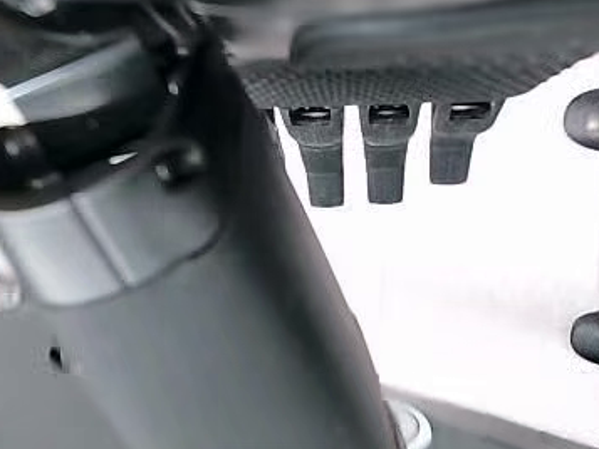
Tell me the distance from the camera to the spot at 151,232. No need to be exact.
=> Roughly 6 cm
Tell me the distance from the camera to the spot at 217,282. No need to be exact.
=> Roughly 6 cm
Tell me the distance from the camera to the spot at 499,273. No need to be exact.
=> Roughly 60 cm
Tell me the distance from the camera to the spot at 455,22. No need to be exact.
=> Roughly 6 cm
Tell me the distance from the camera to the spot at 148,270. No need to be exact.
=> Roughly 6 cm
